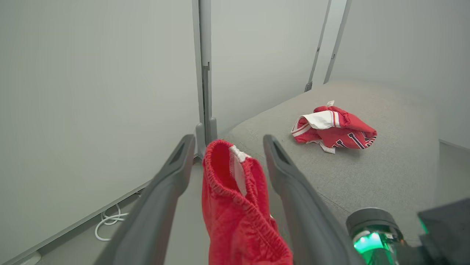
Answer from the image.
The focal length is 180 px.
1. Could you tell me whether the garment at pixel (334, 129) would fit into a gap 21 cm wide? (yes/no)
yes
